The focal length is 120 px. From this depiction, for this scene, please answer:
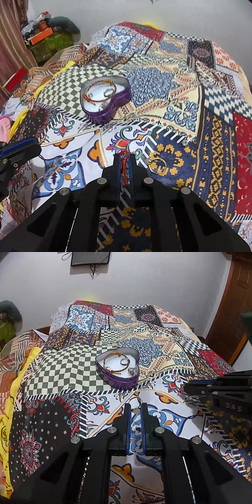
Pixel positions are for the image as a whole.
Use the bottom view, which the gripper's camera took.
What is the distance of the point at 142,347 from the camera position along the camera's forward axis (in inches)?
12.73

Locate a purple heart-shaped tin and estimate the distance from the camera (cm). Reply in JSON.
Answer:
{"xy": [117, 372], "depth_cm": 23.8}

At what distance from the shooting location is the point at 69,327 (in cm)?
39.2

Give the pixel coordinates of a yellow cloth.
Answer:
(2, 426)

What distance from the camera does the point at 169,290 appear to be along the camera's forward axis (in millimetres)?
1159

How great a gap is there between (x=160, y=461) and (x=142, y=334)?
0.379 metres

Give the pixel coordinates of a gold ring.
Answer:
[135, 405]

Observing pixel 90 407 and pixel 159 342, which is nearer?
pixel 90 407

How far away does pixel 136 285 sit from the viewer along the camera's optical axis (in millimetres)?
1075

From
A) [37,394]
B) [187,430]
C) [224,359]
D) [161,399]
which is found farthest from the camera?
[224,359]

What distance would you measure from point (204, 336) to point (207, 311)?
0.541m

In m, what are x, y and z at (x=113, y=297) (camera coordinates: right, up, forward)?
(-0.169, 0.917, 1.142)

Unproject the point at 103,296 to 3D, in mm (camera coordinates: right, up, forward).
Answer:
(-270, 915, 1103)

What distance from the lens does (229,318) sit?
1.165 metres

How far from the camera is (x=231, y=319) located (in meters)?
1.128

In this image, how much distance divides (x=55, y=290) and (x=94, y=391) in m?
1.375

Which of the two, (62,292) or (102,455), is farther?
(62,292)

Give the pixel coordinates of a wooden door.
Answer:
(241,300)

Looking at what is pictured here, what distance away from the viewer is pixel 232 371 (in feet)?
0.910

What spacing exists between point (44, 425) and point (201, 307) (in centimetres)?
220.9

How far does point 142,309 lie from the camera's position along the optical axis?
27.46 inches
